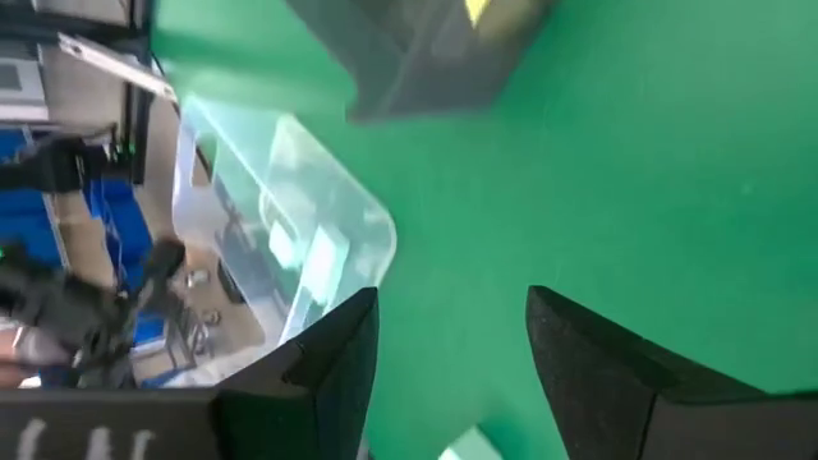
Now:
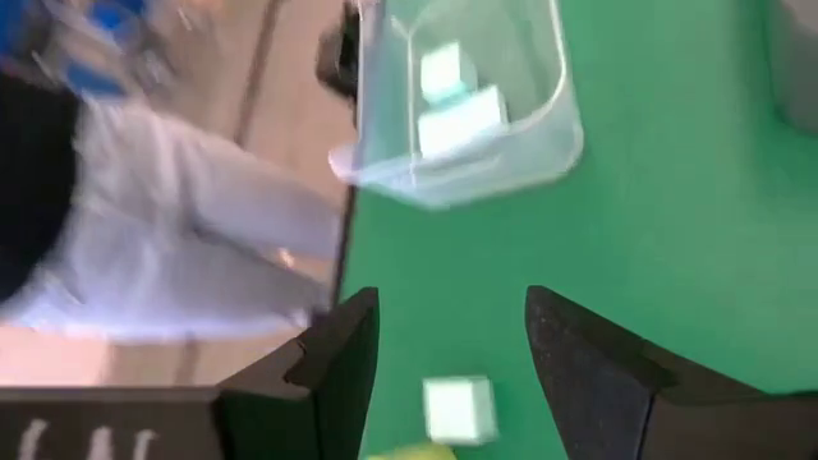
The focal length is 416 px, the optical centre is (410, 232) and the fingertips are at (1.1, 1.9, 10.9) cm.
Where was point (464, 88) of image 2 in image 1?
[306, 243]
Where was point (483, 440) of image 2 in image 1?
out of view
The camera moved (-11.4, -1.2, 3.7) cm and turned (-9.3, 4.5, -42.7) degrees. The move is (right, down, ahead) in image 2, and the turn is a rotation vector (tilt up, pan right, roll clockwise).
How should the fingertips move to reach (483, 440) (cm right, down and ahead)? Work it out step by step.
In image 1: out of view, so can't triangulate
Depth by eye ~ 22.5 cm
Right of the camera ~ 4.0 cm
Down from the camera ~ 11.4 cm
From the fingertips = (right, down, depth) - fingertips = (4.0, 11.4, 22.5) - (1.1, 1.9, 10.9) = (2.9, 9.5, 11.6) cm
If I closed now, would that point be between the fingertips? no
